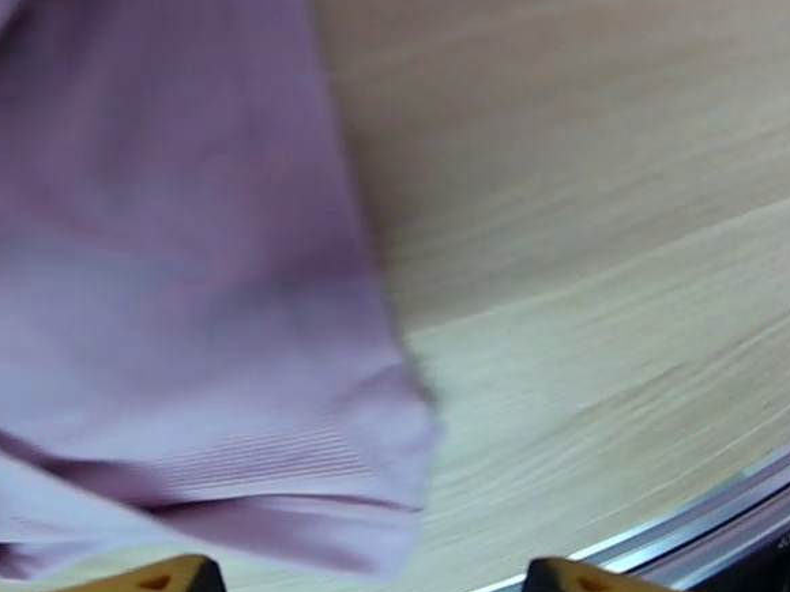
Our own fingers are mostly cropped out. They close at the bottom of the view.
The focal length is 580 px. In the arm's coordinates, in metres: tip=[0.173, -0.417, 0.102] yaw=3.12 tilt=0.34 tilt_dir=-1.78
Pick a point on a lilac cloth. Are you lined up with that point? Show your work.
Lilac cloth: at (94, 227)
Going straight down, the gripper lands at: (354, 413)
Gap right in the picture ≈ -0.084 m
Gap up in the picture ≈ 0.060 m
Picture right, in the arm's axes = (cos(yaw), sin(yaw)) = (cos(3.12), sin(3.12)) = (-1.000, 0.022)
Picture up, in the arm's axes = (-sin(yaw), cos(yaw)) = (-0.022, -1.000)
Move = gap right * picture right + gap up * picture up = -0.084 * (-1.000, 0.022) + 0.060 * (-0.022, -1.000) = (0.083, -0.062) m
Goal = tip + move = (0.173, -0.417) + (0.083, -0.062) = (0.256, -0.479) m
Distance to move = sqrt(0.083^2 + (-0.062)^2) = 0.104 m
Lined up (within 0.02 m)? 0.104 >= 0.02, so no
